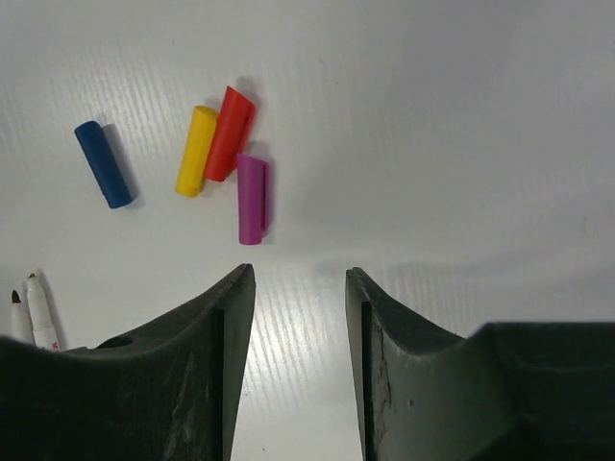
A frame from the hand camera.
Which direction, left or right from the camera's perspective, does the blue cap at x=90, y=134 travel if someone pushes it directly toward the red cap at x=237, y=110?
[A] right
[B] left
A
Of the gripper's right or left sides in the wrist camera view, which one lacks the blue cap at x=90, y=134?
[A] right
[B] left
A
